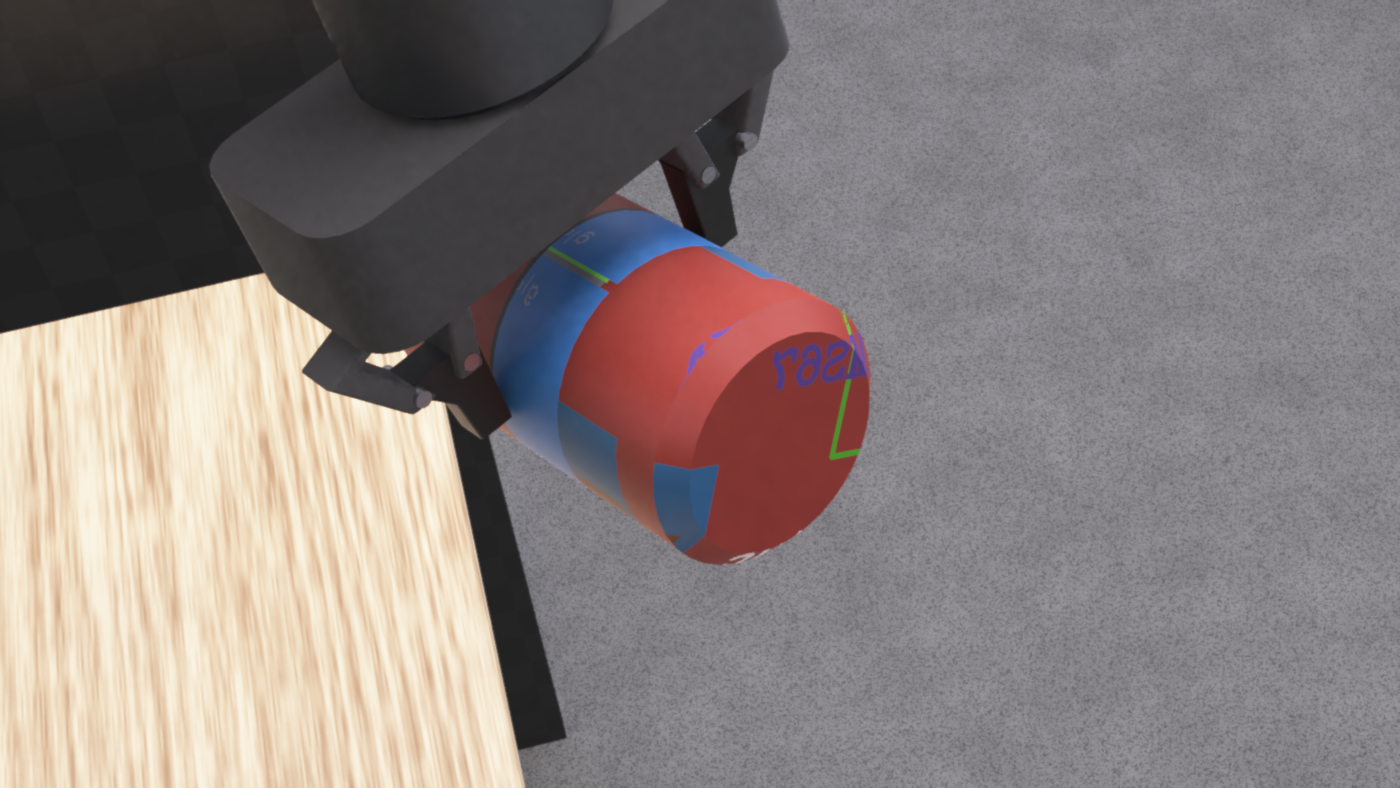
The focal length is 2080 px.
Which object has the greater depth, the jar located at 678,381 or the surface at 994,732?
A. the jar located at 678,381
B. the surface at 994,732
B
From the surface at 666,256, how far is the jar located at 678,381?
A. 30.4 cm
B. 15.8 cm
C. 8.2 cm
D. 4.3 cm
D
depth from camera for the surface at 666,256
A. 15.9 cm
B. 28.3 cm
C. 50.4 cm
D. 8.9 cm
C
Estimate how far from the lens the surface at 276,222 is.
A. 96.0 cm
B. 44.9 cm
B
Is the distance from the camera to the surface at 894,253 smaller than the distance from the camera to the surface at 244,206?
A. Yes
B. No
B
